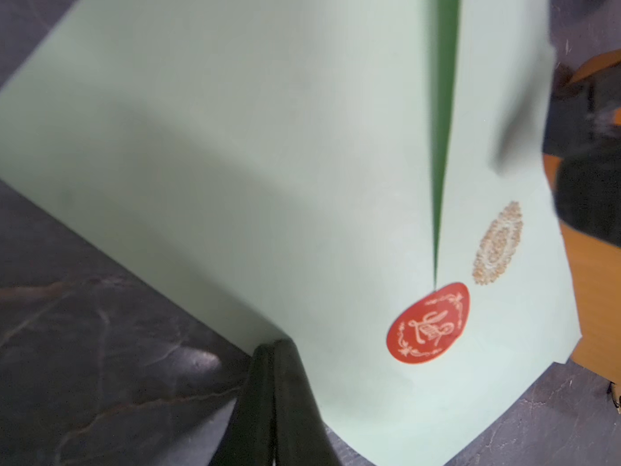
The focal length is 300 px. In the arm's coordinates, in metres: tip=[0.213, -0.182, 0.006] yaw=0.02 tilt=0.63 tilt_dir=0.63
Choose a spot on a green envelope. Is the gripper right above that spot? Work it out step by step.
Green envelope: at (246, 118)
Where the gripper would land: (273, 363)
Gap right in the picture ≈ -0.014 m
Gap up in the picture ≈ 0.070 m
Picture right, in the arm's axes = (cos(yaw), sin(yaw)) = (cos(0.02), sin(0.02)) = (1.000, 0.020)
Picture up, in the arm's axes = (-sin(yaw), cos(yaw)) = (-0.020, 1.000)
Move = gap right * picture right + gap up * picture up = -0.014 * (1.000, 0.020) + 0.070 * (-0.020, 1.000) = (-0.015, 0.070) m
Target = tip + move = (0.213, -0.182) + (-0.015, 0.070) = (0.198, -0.112) m
Length of the move = sqrt((-0.015)^2 + 0.070^2) = 0.072 m
Lined up (within 0.02 m)? 0.072 >= 0.02, so no
